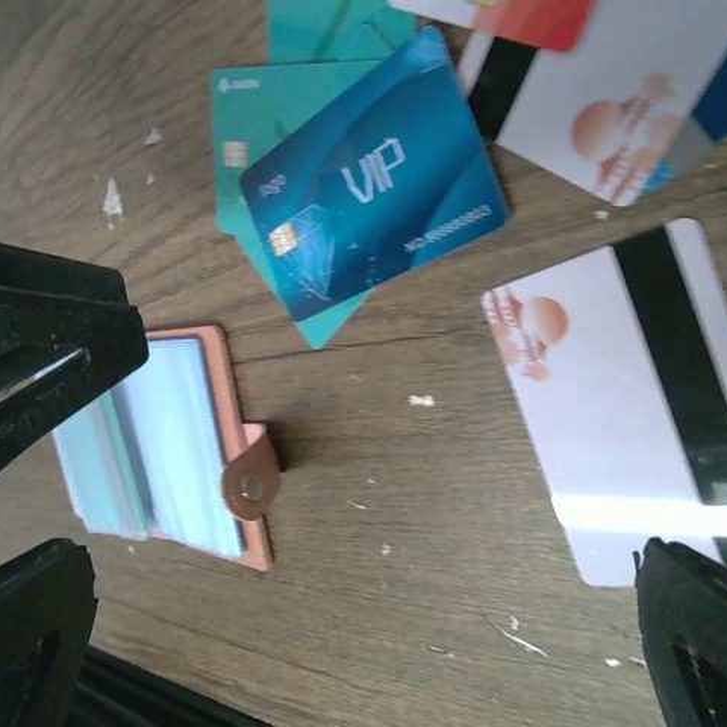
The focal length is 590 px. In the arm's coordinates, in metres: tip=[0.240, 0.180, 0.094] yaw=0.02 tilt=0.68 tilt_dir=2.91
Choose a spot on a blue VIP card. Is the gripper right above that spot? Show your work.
Blue VIP card: pixel (380, 185)
Spot straight below the gripper: (555, 426)
Error right in the picture: about -0.054 m
Error up in the picture: about 0.061 m
Picture right, in the arm's axes = (cos(yaw), sin(yaw)) = (cos(0.02), sin(0.02)) = (1.000, 0.020)
Picture up, in the arm's axes = (-sin(yaw), cos(yaw)) = (-0.020, 1.000)
Move = error right * picture right + error up * picture up = -0.054 * (1.000, 0.020) + 0.061 * (-0.020, 1.000) = (-0.055, 0.060) m
Goal = tip + move = (0.240, 0.180) + (-0.055, 0.060) = (0.185, 0.240) m
Distance to move = sqrt((-0.055)^2 + 0.060^2) = 0.081 m
Lined up (within 0.02 m)? 0.081 >= 0.02, so no
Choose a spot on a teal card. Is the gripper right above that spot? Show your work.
Teal card: pixel (309, 31)
Spot straight below the gripper: (555, 426)
Error right in the picture: about -0.081 m
Error up in the picture: about 0.106 m
Picture right, in the arm's axes = (cos(yaw), sin(yaw)) = (cos(0.02), sin(0.02)) = (1.000, 0.020)
Picture up, in the arm's axes = (-sin(yaw), cos(yaw)) = (-0.020, 1.000)
Move = error right * picture right + error up * picture up = -0.081 * (1.000, 0.020) + 0.106 * (-0.020, 1.000) = (-0.083, 0.104) m
Goal = tip + move = (0.240, 0.180) + (-0.083, 0.104) = (0.157, 0.284) m
Distance to move = sqrt((-0.083)^2 + 0.104^2) = 0.133 m
Lined up (within 0.02 m)? 0.133 >= 0.02, so no
